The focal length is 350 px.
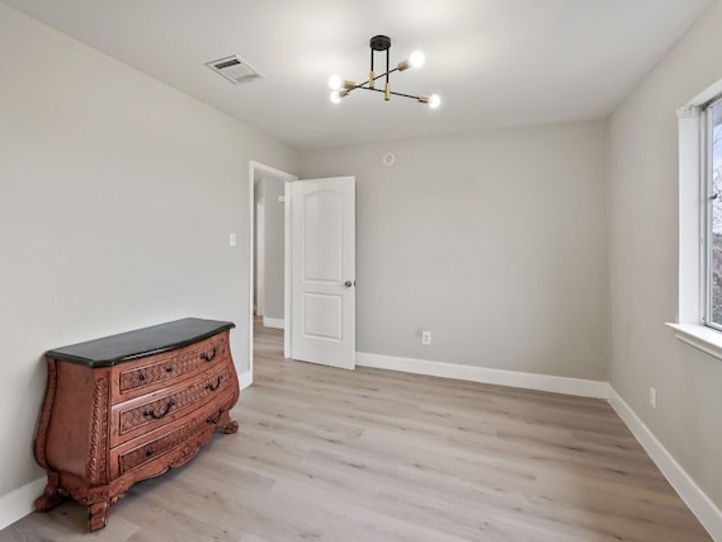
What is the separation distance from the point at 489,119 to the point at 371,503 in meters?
3.11

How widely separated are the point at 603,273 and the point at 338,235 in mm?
2531

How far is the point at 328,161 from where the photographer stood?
413 cm

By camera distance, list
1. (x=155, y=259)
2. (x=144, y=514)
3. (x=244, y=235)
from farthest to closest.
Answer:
(x=244, y=235) → (x=155, y=259) → (x=144, y=514)

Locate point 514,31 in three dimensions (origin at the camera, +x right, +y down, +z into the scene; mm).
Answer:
(822, -1288, 1925)

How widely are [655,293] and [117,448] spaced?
3.19m

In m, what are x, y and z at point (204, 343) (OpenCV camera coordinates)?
(-1.00, 0.46, 2.23)

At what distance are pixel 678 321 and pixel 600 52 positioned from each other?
5.31ft

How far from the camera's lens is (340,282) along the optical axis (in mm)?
3887

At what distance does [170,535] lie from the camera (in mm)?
1591

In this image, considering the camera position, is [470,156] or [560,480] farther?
[470,156]

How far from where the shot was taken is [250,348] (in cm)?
337

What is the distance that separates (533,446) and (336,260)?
2.43m

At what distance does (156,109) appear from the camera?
2.41 meters

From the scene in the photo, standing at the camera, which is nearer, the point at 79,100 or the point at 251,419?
the point at 79,100

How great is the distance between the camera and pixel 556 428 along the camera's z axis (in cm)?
266

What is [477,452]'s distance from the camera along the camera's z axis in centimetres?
233

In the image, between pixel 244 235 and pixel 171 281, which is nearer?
pixel 171 281

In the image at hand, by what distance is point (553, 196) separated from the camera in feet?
10.9

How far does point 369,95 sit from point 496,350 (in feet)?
8.55

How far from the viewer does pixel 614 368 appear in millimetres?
3064

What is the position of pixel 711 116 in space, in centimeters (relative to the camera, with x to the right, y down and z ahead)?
(184, -82, 192)

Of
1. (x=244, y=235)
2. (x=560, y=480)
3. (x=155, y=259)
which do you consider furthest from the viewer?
(x=244, y=235)
